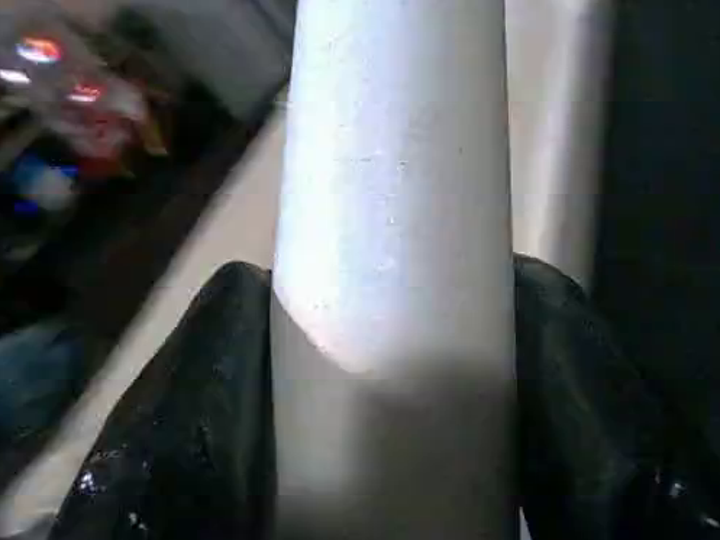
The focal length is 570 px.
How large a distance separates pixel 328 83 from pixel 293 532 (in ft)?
0.210

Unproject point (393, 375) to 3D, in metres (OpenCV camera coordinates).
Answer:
(0.004, 0.014, 0.076)

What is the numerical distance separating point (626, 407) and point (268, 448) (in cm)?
4.6

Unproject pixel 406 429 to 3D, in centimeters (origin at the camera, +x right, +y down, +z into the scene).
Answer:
(0.6, 2.1, 7.6)

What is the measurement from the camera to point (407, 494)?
0.246ft

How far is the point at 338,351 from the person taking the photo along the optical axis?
77 mm

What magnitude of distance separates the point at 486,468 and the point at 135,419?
0.149 ft

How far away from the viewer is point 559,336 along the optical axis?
0.080 metres

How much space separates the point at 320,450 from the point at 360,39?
0.060 m

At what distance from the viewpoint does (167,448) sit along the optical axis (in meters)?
0.061

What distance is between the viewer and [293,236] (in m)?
0.086

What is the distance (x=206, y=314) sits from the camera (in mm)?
80

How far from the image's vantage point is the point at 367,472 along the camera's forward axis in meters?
0.075

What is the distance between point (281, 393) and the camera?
80 millimetres
